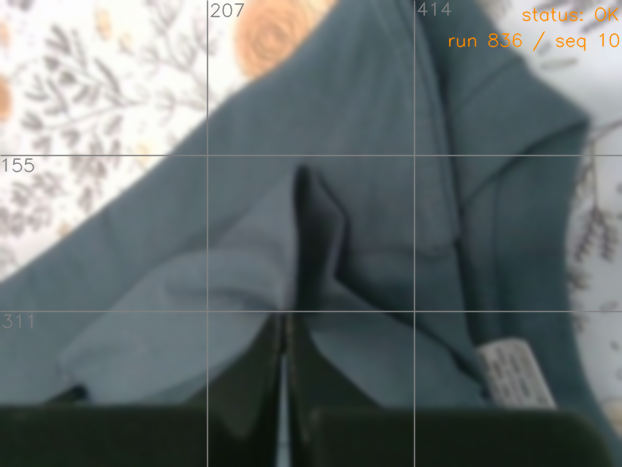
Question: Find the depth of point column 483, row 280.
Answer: 162 mm

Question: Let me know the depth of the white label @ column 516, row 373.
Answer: 155 mm

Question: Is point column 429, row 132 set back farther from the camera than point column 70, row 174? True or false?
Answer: false

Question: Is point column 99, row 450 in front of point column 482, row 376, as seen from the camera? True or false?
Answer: true

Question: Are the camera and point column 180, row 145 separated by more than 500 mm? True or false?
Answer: false

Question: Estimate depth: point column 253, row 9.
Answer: 197 mm

